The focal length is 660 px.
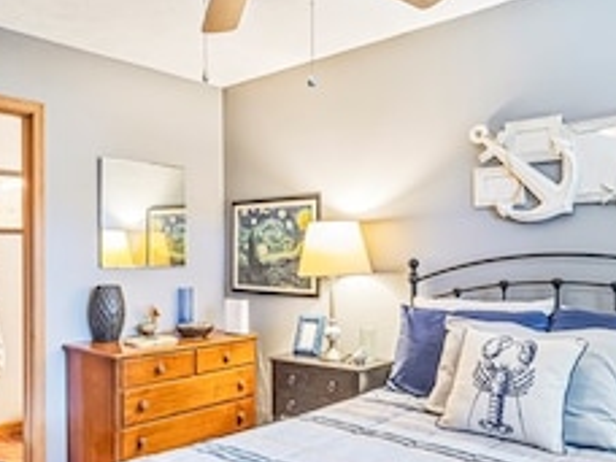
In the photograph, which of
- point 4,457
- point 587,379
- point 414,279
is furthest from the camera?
point 4,457

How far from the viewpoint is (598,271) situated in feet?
9.87

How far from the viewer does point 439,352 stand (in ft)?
9.24

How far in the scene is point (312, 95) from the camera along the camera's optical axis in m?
4.12

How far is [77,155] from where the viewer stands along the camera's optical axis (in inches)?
147

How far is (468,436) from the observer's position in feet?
7.50

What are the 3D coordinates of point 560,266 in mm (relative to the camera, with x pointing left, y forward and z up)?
(-1142, 3105, -174)

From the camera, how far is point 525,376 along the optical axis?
2.26m

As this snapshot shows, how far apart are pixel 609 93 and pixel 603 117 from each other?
108 millimetres

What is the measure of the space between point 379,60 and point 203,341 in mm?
1912

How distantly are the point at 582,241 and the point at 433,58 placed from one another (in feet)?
4.04

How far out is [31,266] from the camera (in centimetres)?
353

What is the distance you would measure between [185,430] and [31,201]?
5.09 ft

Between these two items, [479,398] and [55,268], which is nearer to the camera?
[479,398]

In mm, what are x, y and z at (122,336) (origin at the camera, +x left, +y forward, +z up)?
(1139, 3884, -651)

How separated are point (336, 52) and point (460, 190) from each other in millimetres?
1165

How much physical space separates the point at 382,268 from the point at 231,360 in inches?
43.1

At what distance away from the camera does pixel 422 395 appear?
2.80 meters

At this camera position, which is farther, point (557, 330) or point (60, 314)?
point (60, 314)

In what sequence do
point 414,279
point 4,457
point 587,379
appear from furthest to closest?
1. point 4,457
2. point 414,279
3. point 587,379

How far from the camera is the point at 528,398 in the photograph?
2.22 meters

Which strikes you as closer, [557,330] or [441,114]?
[557,330]

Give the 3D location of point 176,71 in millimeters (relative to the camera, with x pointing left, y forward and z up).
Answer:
(866, 4242, 1014)
